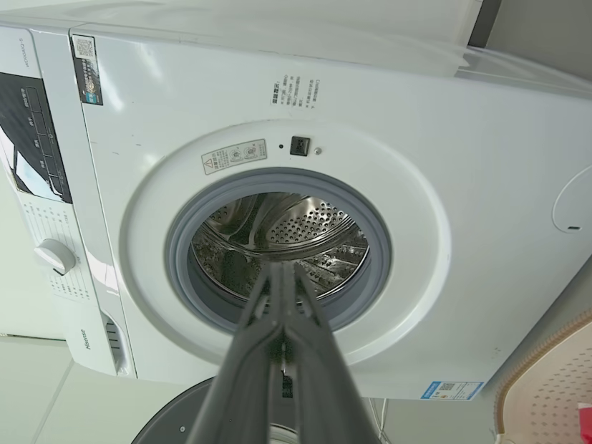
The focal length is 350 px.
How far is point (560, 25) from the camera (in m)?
0.62
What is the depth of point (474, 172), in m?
0.42
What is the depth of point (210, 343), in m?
0.66
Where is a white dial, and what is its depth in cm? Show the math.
Location: (56, 256)
Endpoints: (41, 242), (69, 269)
Apparent size = sqrt((69 - 41)^2 + (269 - 242)^2) = 39 px
Real size: about 5.3 cm
Distance from the camera = focal length * real size / apparent size = 350 * 5.3 / 39 = 47.6 cm
